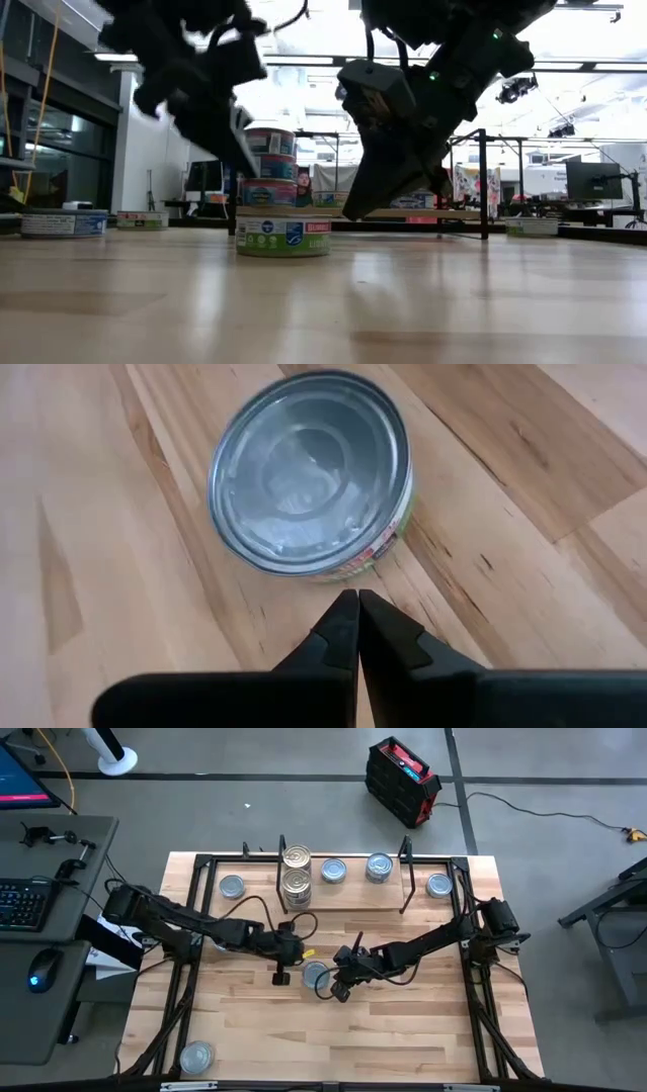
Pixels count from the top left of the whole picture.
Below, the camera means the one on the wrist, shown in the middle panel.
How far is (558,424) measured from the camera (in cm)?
13.1

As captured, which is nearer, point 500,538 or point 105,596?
point 500,538

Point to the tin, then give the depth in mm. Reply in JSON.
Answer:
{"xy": [310, 473], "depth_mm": 126}

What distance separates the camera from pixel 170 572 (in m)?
0.180

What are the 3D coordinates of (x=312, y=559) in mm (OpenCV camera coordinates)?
(-6, 4, 117)

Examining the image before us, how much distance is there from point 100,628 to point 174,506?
8.3 centimetres

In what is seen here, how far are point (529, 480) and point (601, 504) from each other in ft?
0.083

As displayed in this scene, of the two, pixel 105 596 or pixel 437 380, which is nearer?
pixel 437 380

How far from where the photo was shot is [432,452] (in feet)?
0.478

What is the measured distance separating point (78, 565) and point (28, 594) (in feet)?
0.155

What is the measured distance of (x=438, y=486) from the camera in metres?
0.142

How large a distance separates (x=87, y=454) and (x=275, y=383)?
0.179 meters

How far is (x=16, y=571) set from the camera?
225 millimetres

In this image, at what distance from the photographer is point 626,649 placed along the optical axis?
0.360ft

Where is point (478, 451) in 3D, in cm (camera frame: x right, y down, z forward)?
(6.4, -4.1, 13.9)

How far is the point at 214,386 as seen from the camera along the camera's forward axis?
0.199 meters

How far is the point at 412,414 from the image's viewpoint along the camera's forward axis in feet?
0.501

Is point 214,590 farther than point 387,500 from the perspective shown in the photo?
Yes
